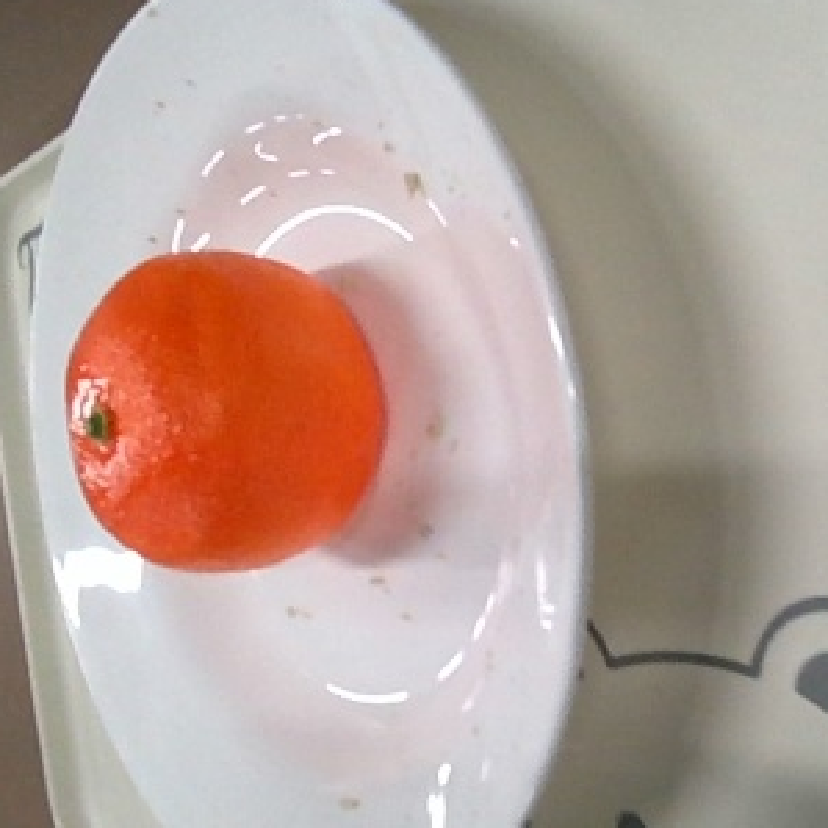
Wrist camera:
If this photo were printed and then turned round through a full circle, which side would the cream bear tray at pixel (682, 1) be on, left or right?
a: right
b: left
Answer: a
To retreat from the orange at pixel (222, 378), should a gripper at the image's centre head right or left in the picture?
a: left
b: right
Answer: b
